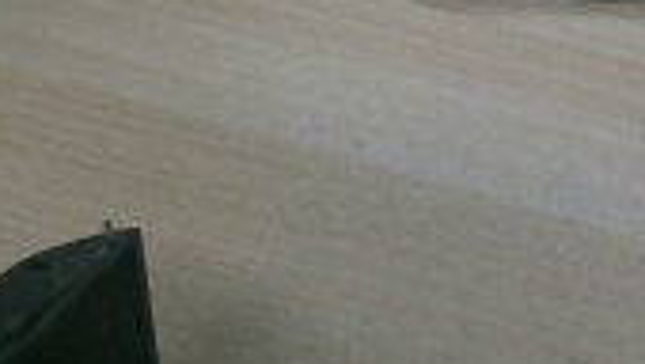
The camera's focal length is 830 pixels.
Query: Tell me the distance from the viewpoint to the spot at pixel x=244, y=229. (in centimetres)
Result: 11.0 cm
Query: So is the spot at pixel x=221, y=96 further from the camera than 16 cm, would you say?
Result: nope
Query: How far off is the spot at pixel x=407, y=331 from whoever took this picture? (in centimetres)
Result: 9.9 cm
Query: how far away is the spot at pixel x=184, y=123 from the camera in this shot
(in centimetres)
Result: 12.0 cm
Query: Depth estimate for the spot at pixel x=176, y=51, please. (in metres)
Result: 0.127 m
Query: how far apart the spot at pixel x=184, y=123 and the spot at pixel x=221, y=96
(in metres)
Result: 0.006 m
